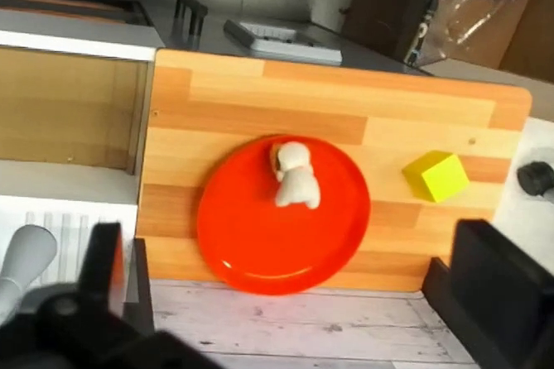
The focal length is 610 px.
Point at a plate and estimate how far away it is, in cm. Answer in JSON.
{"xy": [275, 245], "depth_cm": 65.5}
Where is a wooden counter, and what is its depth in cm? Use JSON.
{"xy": [403, 114], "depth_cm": 65.0}
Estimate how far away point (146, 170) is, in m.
0.645
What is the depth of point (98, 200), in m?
0.637
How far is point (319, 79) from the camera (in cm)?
62.9
